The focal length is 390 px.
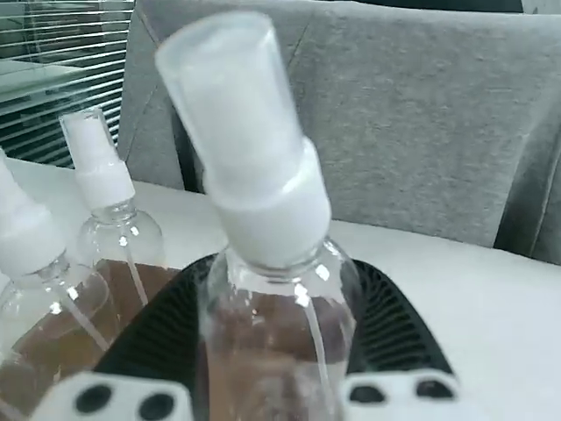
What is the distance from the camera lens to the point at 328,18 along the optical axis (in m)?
0.310

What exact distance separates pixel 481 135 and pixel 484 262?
12.2 centimetres

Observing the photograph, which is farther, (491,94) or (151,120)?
(151,120)

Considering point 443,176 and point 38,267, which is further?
point 443,176

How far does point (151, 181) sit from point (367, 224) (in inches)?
10.05

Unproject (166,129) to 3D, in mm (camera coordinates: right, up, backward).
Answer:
(-135, 90, -437)

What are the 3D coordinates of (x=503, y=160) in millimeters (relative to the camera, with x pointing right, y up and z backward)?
(178, 41, -328)

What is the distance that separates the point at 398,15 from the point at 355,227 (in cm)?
19.5

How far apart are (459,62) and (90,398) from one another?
0.316 metres

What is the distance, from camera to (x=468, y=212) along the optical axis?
1.201ft

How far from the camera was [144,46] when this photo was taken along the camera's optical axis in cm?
39.8

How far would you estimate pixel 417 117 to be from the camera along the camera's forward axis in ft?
1.087

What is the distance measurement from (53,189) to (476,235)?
0.450 m

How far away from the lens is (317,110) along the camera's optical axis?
35.4 centimetres

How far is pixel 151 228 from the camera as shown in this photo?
21.0cm

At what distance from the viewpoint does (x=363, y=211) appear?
0.395 meters

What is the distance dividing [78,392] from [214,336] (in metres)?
0.036

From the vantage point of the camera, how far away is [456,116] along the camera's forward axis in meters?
0.320

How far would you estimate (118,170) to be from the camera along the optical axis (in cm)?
18.8

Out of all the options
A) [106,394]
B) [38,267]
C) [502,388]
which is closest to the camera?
[106,394]

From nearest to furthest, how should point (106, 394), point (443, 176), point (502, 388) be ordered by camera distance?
point (106, 394) → point (502, 388) → point (443, 176)

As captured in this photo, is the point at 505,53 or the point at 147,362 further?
the point at 505,53

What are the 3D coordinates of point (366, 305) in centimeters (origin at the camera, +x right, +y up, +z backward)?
(2.1, -2.5, -10.4)
